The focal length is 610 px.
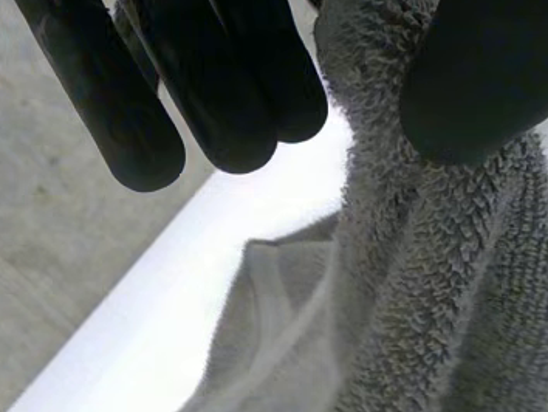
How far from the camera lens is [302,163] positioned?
2.217 ft

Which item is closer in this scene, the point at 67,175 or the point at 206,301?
the point at 206,301

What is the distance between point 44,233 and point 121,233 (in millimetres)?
98

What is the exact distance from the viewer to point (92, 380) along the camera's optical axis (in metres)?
0.62

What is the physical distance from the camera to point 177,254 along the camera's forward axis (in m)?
0.73

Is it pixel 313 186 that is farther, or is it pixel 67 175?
pixel 67 175

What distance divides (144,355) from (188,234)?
213mm

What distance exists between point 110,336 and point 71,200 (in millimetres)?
201

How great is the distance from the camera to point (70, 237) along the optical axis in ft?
2.55

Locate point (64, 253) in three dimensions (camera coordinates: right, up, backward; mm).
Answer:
(-260, -58, -772)

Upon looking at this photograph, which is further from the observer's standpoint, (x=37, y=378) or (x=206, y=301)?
(x=37, y=378)

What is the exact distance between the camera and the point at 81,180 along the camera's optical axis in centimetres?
79.1

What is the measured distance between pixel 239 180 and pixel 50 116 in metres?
0.25

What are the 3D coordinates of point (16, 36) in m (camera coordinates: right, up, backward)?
(-0.319, 0.211, -0.758)

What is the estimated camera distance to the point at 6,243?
2.414 feet

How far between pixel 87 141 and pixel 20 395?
1.038ft

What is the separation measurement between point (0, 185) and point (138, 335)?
0.27 meters

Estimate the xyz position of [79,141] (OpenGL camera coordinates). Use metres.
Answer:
(-0.250, 0.084, -0.793)

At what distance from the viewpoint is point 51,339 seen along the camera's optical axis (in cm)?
75.6

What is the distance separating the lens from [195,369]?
49.0 cm

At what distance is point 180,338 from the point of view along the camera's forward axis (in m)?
0.55
